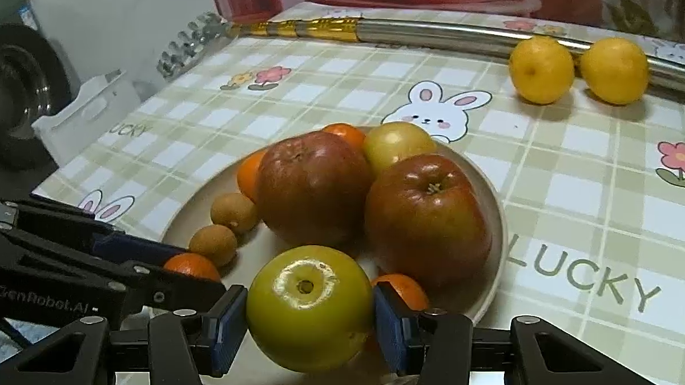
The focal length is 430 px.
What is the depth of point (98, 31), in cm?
135.0
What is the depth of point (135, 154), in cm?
41.1
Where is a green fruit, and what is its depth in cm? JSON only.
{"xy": [310, 308], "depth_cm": 12.7}
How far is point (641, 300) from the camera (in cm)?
16.9
